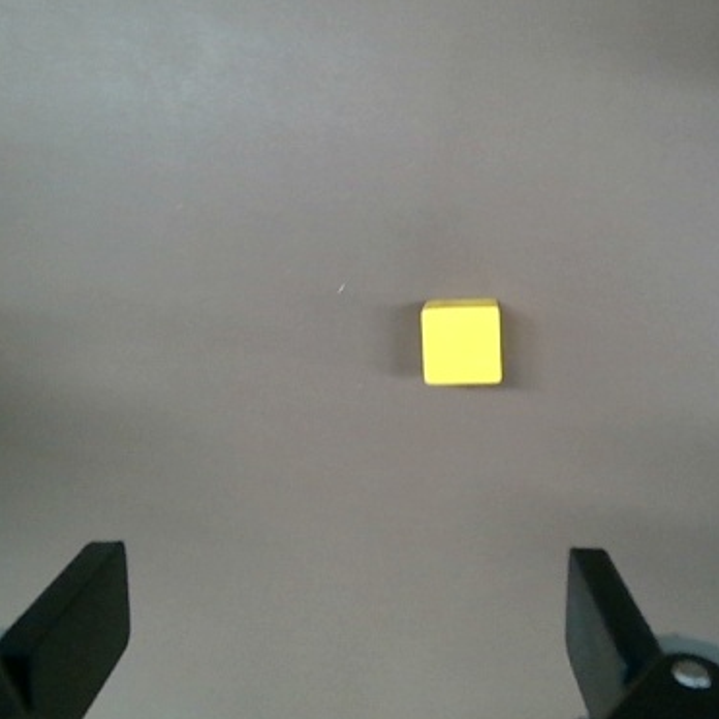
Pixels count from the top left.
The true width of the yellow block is 0.05 meters.
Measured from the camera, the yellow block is 0.48 meters away.
